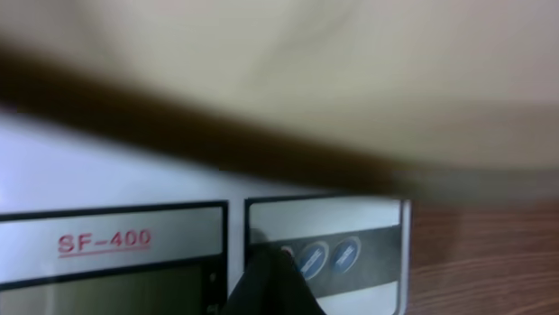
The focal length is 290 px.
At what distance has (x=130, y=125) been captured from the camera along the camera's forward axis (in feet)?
0.271

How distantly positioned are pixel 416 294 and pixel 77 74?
6.61 inches

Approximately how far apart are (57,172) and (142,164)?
2.1cm

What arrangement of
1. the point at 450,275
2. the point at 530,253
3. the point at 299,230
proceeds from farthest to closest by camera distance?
the point at 530,253
the point at 450,275
the point at 299,230

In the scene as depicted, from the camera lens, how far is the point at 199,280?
0.295 feet

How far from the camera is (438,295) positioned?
0.500ft

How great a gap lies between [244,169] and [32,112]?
59 mm

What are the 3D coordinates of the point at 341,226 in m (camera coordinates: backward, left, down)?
(-0.109, -0.023, 0.026)

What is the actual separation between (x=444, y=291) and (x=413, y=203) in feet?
0.167

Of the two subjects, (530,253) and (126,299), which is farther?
(530,253)

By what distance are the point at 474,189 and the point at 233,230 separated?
0.150 metres

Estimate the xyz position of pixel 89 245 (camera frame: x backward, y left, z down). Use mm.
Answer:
(-78, 51, 24)

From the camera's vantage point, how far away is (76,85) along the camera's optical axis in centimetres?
7.7

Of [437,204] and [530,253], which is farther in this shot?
[530,253]

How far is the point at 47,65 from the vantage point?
0.075 meters

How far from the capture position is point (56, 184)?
2.95 inches

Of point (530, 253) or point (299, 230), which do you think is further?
point (530, 253)

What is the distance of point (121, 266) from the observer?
0.081 m

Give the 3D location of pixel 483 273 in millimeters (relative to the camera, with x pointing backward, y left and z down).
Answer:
(-167, -118, 67)

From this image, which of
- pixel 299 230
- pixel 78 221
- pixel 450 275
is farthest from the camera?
pixel 450 275

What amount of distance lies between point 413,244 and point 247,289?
113 millimetres

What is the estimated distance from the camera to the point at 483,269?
0.168 metres

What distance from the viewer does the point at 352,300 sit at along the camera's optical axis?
0.370 ft
